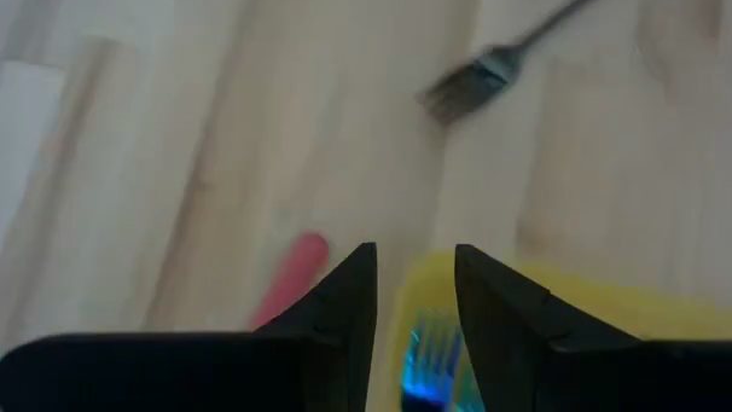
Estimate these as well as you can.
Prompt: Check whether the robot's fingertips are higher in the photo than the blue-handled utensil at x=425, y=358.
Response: yes

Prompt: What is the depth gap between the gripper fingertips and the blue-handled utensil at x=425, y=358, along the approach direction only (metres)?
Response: 0.066 m

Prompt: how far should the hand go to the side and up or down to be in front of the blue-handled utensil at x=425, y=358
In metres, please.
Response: 0.009 m right, 0.092 m down

